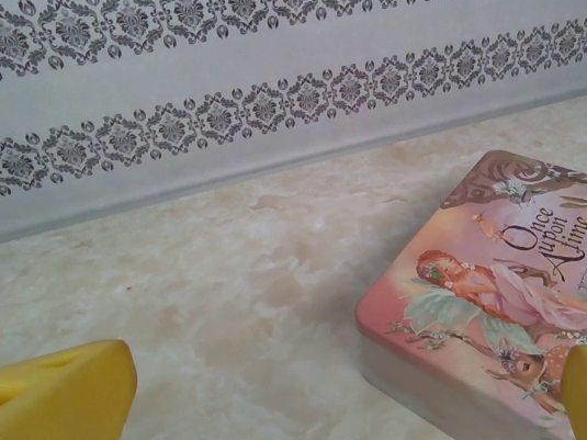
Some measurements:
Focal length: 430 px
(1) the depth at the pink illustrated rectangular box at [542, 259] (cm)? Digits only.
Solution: 31.9
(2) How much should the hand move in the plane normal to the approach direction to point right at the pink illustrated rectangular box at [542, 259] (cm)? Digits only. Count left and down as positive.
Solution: (-14.5, 10.2)
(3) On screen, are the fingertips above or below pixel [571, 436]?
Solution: above
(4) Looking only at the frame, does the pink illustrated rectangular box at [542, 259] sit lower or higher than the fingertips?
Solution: higher
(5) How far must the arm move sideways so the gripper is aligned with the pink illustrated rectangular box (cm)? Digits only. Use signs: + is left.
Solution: -14.5
